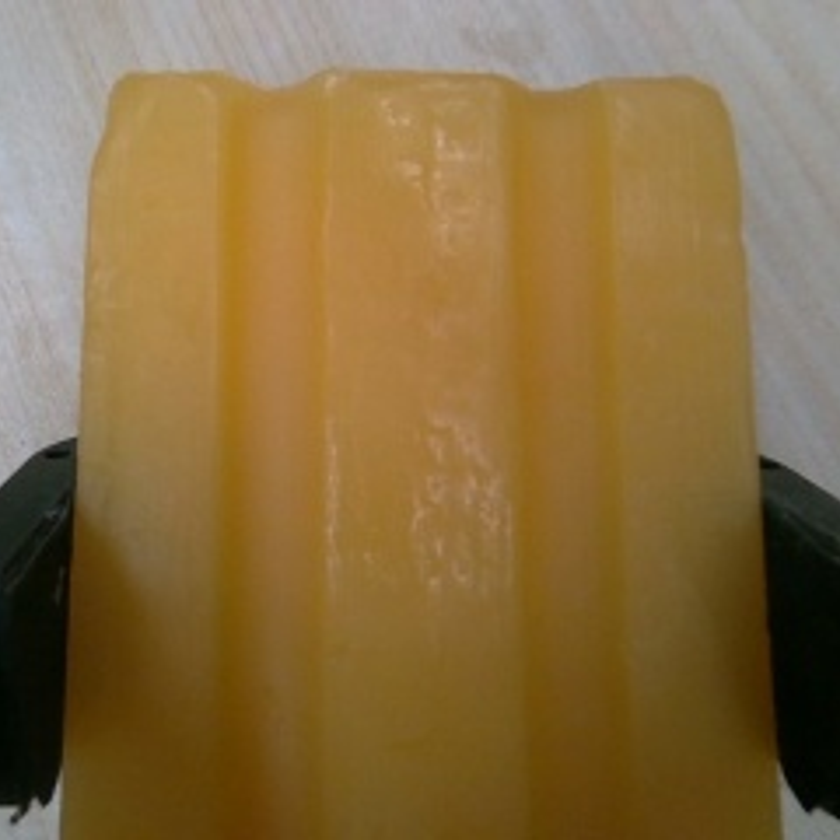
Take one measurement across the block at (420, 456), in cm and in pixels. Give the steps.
Real size ≈ 6.4 cm
Edge pixels: (82, 456), (754, 456)
Size in pixels = 754 - 82 = 672 px
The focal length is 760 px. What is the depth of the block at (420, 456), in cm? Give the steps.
Distance from the camera = focal length · real size / size in pixels = 760 · 6.4 / 672 = 7.2 cm
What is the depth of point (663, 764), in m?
0.070
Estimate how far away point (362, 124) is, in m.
0.082
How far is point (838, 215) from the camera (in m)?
0.111
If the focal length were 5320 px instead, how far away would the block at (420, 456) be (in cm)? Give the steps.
Distance from the camera = focal length · real size / size in pixels = 5320 · 6.4 / 672 = 50.7 cm
